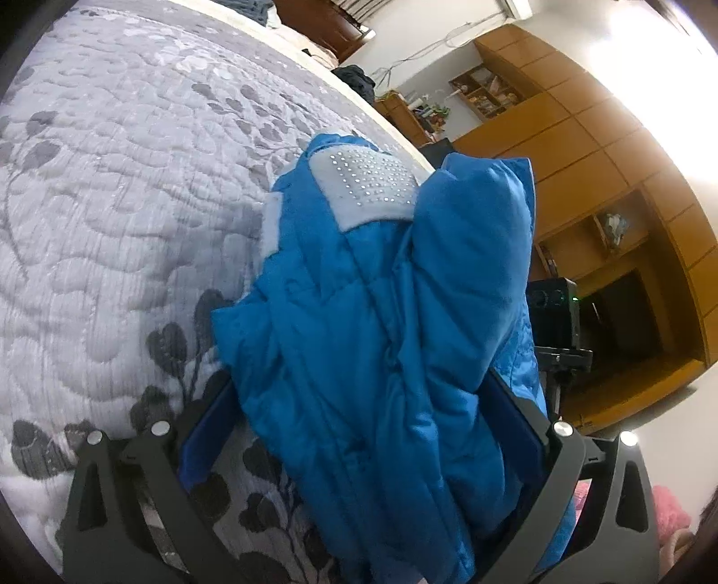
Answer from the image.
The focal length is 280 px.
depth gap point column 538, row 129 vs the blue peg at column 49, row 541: not in frame
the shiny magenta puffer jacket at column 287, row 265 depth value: can't see any shiny magenta puffer jacket
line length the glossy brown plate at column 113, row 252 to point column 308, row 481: not in frame
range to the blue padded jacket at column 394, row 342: 3.3 in
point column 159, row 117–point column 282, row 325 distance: 6.4 in
